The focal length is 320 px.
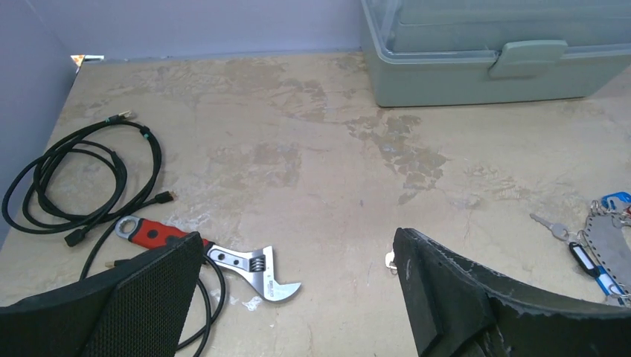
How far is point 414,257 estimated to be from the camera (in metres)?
0.12

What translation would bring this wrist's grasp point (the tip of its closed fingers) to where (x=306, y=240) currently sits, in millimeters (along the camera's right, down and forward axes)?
(-11, 54, 276)

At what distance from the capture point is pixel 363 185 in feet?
1.54

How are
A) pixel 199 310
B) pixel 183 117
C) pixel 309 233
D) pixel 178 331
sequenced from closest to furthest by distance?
1. pixel 178 331
2. pixel 199 310
3. pixel 309 233
4. pixel 183 117

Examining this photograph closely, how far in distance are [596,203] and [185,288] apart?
566mm

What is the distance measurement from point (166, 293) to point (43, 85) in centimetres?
62.7

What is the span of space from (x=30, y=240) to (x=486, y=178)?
64.0cm

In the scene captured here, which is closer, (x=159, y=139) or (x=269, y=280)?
(x=269, y=280)

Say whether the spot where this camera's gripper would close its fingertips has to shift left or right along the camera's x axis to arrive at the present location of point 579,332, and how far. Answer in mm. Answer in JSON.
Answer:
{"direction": "right", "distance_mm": 47}

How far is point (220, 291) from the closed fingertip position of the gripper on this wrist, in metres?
0.28

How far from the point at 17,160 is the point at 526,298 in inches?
24.75

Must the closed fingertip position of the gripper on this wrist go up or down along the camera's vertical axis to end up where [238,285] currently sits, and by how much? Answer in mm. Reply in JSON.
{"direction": "down", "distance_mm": 103}

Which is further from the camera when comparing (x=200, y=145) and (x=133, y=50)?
(x=133, y=50)

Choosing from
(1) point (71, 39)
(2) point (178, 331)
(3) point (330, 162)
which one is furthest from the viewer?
(1) point (71, 39)

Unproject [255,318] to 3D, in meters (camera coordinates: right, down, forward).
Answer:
(-0.076, 0.161, 0.373)

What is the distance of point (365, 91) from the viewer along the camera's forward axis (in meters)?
0.57

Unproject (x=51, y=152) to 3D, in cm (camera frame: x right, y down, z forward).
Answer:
(-39.7, -4.2, 46.6)

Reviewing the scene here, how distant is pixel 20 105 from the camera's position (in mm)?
481

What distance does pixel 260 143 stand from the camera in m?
0.51

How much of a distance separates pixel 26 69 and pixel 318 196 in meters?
0.51

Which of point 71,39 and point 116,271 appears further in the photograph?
point 71,39

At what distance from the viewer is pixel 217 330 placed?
365mm

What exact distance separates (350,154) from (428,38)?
0.645 ft

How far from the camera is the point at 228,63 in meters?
0.60

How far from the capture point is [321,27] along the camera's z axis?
0.61m

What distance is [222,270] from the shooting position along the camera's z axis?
0.40 metres

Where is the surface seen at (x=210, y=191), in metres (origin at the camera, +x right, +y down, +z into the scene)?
(-0.158, 0.015, 0.460)
